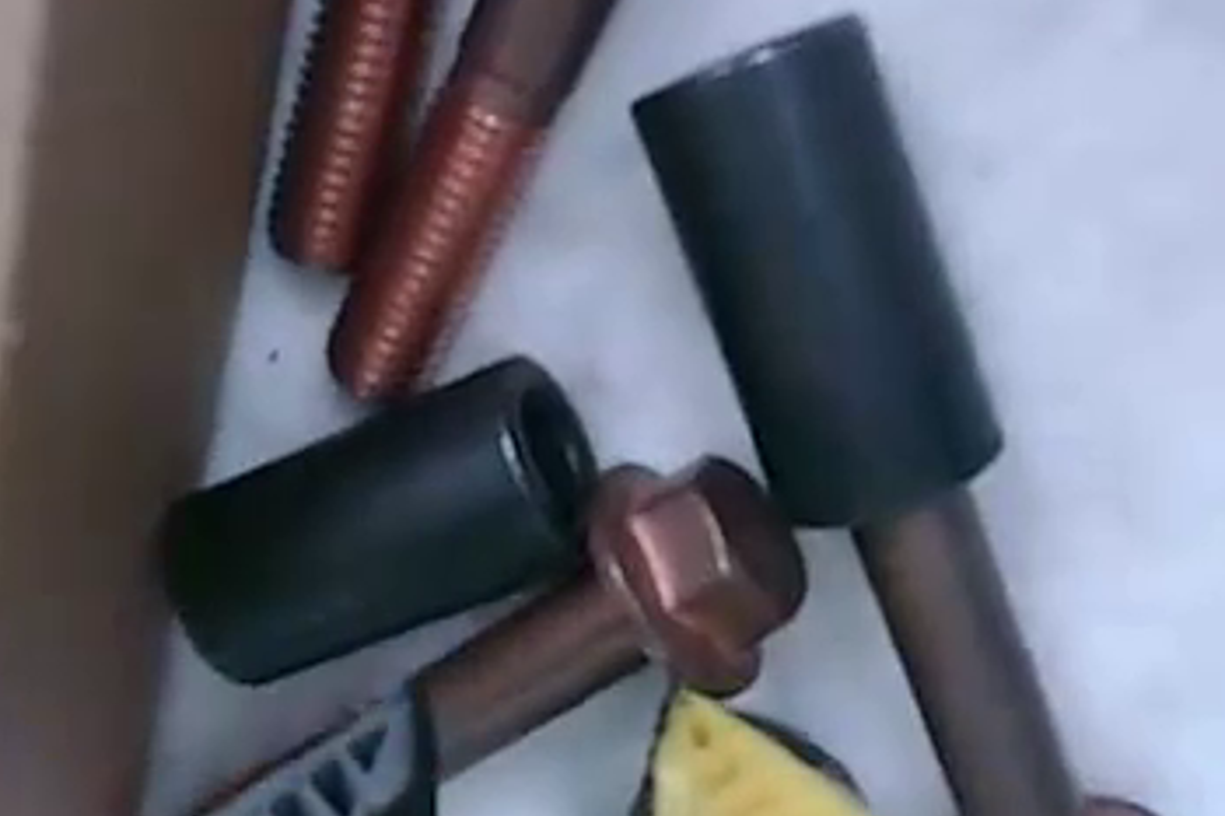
Operator: Is the width of the loose sleeve above 0.3 inches?
Robot: yes
Operator: Which of the cardboard box and the loose sleeve is the camera farther from?
Robot: the loose sleeve
Operator: how long is the loose sleeve
Robot: ~1.6 inches
Operator: For this image, determine the depth of the bolt.
Robot: ~5.1 inches
Operator: Let me check the distance from the cardboard box located at (57, 236) to the loose sleeve located at (372, 523).
Robot: ~1.5 inches
